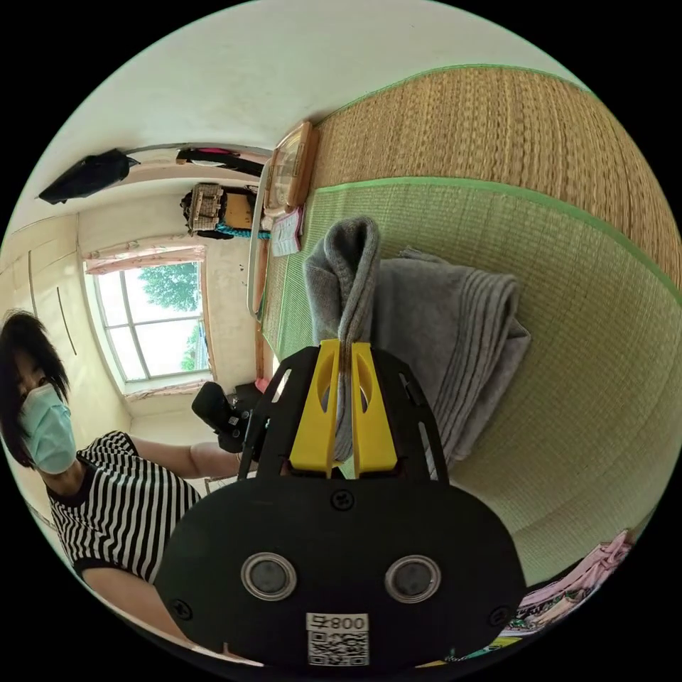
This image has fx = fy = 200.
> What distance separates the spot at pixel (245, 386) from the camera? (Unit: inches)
Maybe 153.7 inches.
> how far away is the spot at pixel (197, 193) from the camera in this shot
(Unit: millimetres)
1360 millimetres from the camera.
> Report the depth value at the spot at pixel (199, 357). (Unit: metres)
3.419 metres.
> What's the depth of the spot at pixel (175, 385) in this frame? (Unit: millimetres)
3184 millimetres.
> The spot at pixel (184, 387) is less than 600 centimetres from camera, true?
Yep
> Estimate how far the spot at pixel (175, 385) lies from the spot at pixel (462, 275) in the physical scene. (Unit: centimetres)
About 476.2 centimetres.
